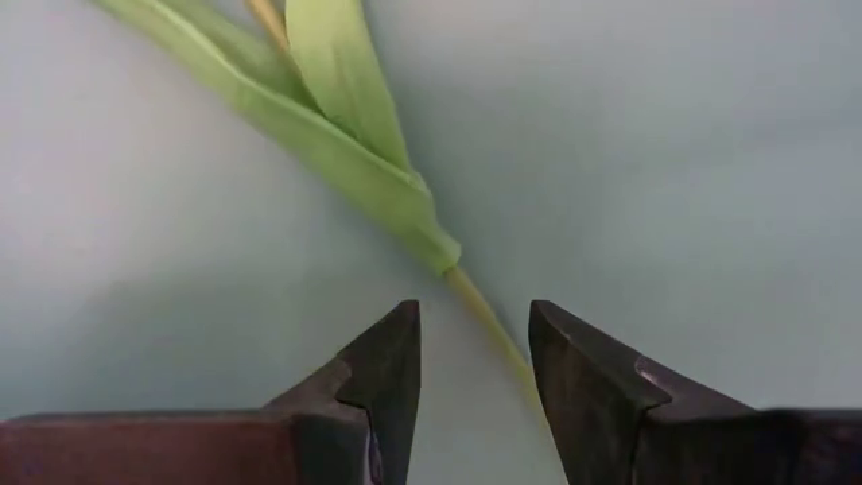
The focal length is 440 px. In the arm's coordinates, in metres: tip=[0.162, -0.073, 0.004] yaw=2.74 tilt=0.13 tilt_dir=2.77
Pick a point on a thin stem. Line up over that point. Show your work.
Thin stem: at (486, 322)
Going straight down, the gripper lands at: (472, 315)
Offset right in the picture ≈ 0.004 m
Offset up in the picture ≈ -0.002 m
Picture right, in the arm's axes = (cos(yaw), sin(yaw)) = (cos(2.74), sin(2.74)) = (-0.920, 0.391)
Picture up, in the arm's axes = (-sin(yaw), cos(yaw)) = (-0.391, -0.920)
Move = offset right × picture right + offset up × picture up = 0.004 × (-0.920, 0.391) + (-0.002) × (-0.391, -0.920) = (-0.003, 0.003) m
Target = tip + move = (0.162, -0.073) + (-0.003, 0.003) = (0.159, -0.070) m
Distance to move = √((-0.003)² + 0.003²) = 0.004 m
Lined up before the move (within 0.02 m)? 0.004 < 0.02, so yes
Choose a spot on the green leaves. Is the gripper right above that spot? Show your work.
Green leaves: at (337, 147)
Going straight down, the gripper lands at: (472, 315)
Offset right in the picture ≈ -0.031 m
Offset up in the picture ≈ 0.044 m
Picture right, in the arm's axes = (cos(yaw), sin(yaw)) = (cos(2.74), sin(2.74)) = (-0.920, 0.391)
Picture up, in the arm's axes = (-sin(yaw), cos(yaw)) = (-0.391, -0.920)
Move = offset right × picture right + offset up × picture up = -0.031 × (-0.920, 0.391) + 0.044 × (-0.391, -0.920) = (0.011, -0.053) m
Target = tip + move = (0.162, -0.073) + (0.011, -0.053) = (0.173, -0.126) m
Distance to move = √(0.011² + (-0.053)²) = 0.054 m
Lined up (within 0.02 m)? 0.054 ≥ 0.02, so no
